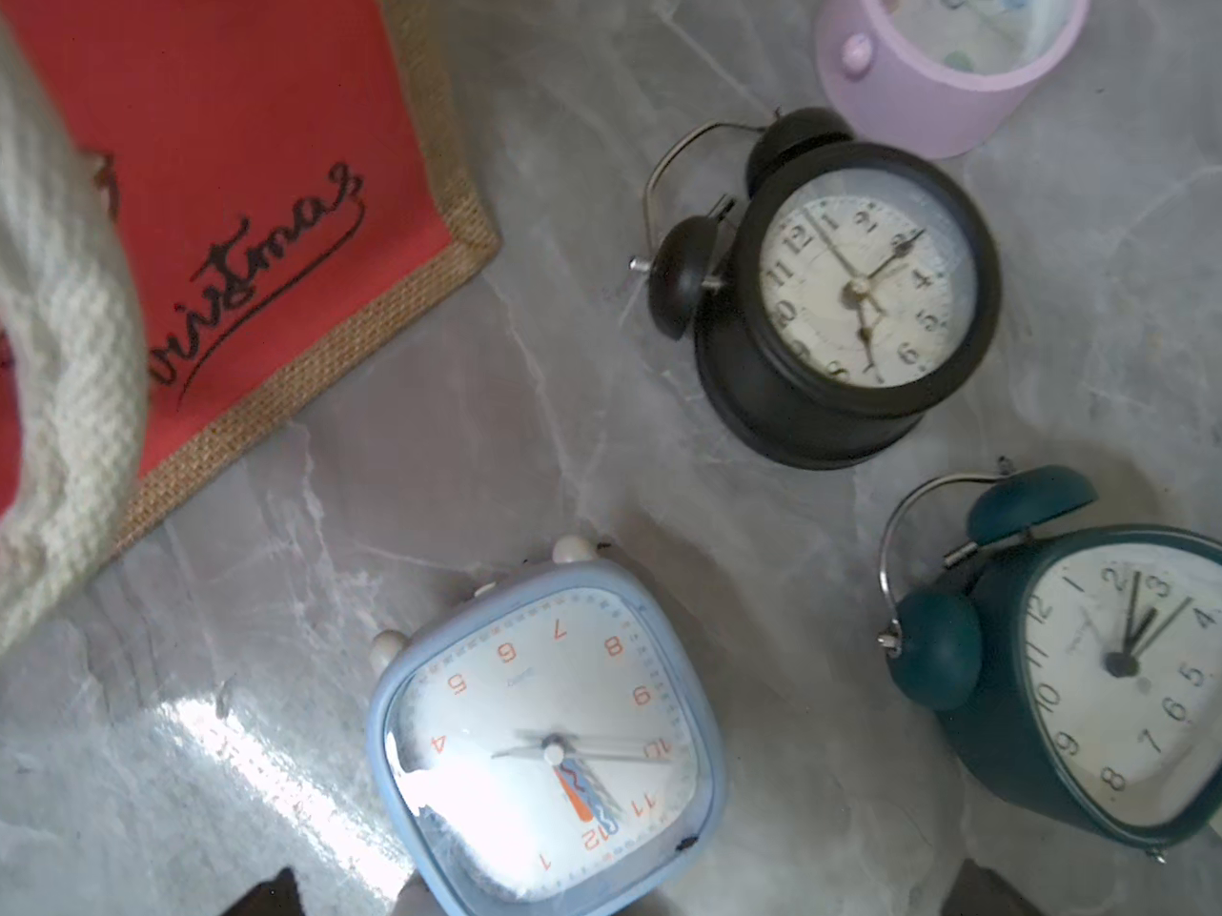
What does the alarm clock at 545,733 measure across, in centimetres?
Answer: I'd estimate 9.2 centimetres.
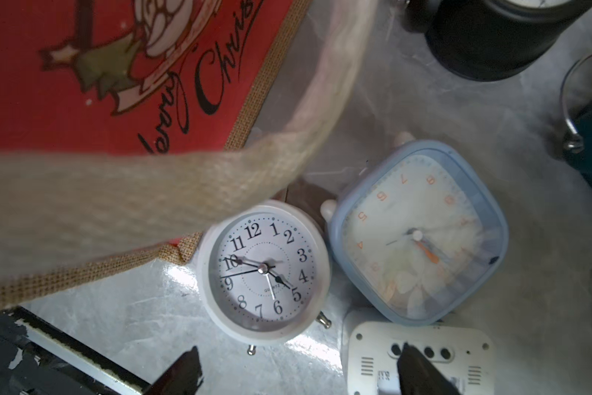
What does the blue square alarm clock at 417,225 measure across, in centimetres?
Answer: I'd estimate 9.1 centimetres.
